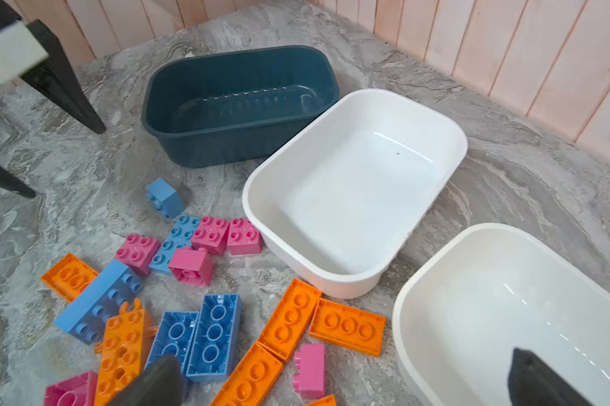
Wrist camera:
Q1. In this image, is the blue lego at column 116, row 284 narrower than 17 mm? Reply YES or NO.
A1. NO

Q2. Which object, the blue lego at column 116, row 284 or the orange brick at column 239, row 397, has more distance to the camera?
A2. The blue lego

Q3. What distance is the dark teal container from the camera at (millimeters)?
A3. 515 mm

